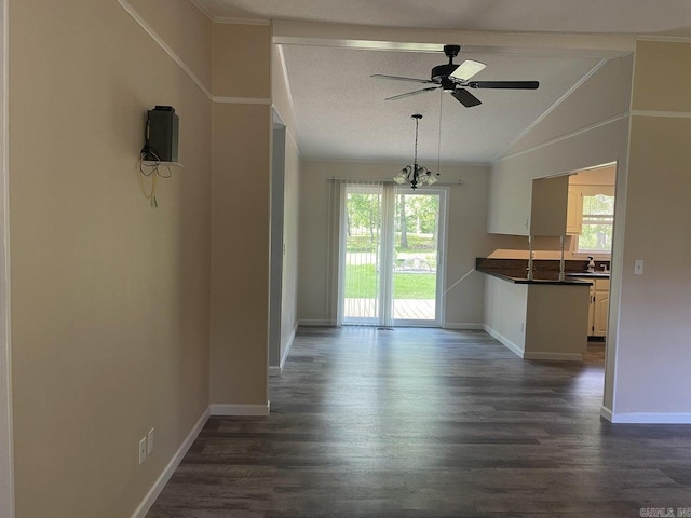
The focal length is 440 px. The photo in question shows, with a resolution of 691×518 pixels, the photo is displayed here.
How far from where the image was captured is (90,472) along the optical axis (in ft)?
5.56

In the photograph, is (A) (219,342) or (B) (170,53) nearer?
(B) (170,53)

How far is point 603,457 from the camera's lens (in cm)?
293

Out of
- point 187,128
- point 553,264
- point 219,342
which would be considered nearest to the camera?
point 187,128

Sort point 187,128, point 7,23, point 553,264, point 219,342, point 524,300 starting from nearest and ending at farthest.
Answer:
point 7,23 → point 187,128 → point 219,342 → point 524,300 → point 553,264

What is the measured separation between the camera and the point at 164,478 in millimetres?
2463

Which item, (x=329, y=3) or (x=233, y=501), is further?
(x=329, y=3)

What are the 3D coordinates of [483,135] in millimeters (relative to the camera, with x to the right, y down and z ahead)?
(1730, -1553, 5535)

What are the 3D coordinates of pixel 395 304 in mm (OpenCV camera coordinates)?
(767, 701, 6727)

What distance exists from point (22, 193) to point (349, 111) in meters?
4.05

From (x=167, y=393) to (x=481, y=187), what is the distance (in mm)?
5487

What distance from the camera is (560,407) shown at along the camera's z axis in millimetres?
3760

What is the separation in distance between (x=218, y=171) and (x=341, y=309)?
374 centimetres

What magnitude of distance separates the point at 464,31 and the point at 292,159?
245 cm

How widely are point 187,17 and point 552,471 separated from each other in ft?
11.8

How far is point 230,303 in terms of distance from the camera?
3.36 meters

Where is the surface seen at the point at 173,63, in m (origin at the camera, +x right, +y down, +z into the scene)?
(-0.96, -1.09, 2.46)

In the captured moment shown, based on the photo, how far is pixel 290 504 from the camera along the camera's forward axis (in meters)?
2.34

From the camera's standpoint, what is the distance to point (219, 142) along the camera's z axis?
329cm

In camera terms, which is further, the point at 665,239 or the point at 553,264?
the point at 553,264

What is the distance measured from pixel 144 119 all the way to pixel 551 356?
494 centimetres

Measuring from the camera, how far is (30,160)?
1309 millimetres

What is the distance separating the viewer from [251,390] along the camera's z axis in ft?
11.2
